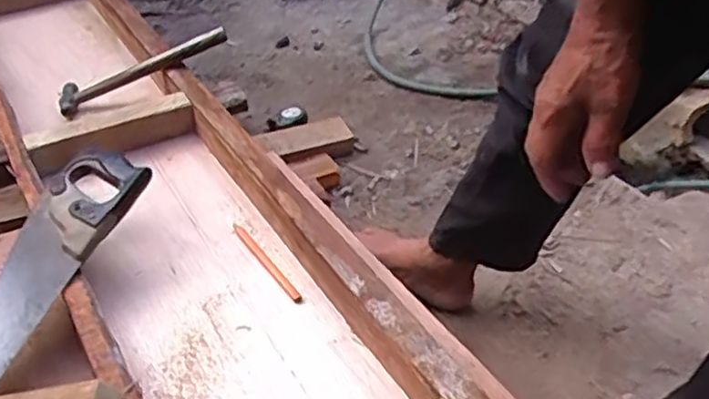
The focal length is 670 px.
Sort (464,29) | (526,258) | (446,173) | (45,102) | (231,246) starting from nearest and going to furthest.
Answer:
(231,246)
(526,258)
(45,102)
(446,173)
(464,29)

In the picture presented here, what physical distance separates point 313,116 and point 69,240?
28.04 inches

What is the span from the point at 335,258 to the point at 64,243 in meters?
0.303

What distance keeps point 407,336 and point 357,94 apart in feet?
2.781

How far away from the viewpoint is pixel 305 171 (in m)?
1.203

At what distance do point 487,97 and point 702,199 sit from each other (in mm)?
416

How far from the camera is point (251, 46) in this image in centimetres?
159.4

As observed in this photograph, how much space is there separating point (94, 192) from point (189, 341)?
0.315 m

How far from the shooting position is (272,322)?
741 millimetres

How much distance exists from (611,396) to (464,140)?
56.0cm

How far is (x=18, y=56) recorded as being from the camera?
3.561 feet

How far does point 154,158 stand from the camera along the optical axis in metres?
0.947

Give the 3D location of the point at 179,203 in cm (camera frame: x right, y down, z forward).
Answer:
(-23.6, 0.5, 86.6)

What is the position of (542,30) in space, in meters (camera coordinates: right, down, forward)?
(0.176, -0.165, 0.703)

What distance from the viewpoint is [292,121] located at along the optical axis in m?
1.311

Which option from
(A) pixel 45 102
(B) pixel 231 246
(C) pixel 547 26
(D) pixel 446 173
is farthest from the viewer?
(D) pixel 446 173

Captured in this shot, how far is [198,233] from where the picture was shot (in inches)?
32.72

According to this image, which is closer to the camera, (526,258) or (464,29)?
(526,258)

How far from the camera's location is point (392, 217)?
3.826ft

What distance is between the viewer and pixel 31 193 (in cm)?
77.2

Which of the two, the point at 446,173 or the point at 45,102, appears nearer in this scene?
the point at 45,102

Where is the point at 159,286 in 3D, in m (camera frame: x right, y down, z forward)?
(-0.230, 0.102, 0.755)

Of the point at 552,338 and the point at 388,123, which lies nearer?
the point at 552,338
